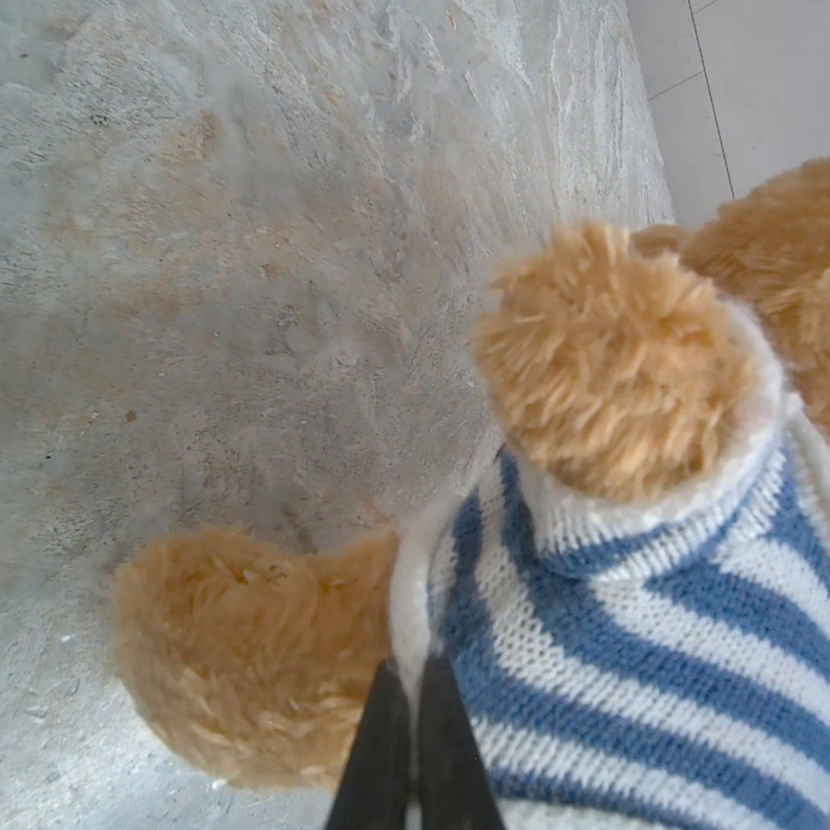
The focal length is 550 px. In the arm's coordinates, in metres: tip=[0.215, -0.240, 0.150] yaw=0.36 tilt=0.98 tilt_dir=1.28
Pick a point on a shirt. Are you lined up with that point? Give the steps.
Shirt: pixel (657, 630)
Going straight down, the gripper lands at: (133, 602)
Gap right in the picture ≈ 0.031 m
Gap up in the picture ≈ 0.009 m (measured in the arm's xy plane; from this camera angle, the point appears below the landing spot)
Picture right, in the arm's axes = (cos(yaw), sin(yaw)) = (cos(0.36), sin(0.36)) = (0.936, 0.352)
Picture up, in the arm's axes = (-sin(yaw), cos(yaw)) = (-0.352, 0.936)
Move = gap right × picture right + gap up × picture up = 0.031 × (0.936, 0.352) + 0.009 × (-0.352, 0.936) = (0.026, 0.019) m
New position = tip + move = (0.215, -0.240) + (0.026, 0.019) = (0.241, -0.221) m
Length of the move = √(0.026² + 0.019²) = 0.032 m
Lined up (within 0.02 m)? 0.032 ≥ 0.02, so no
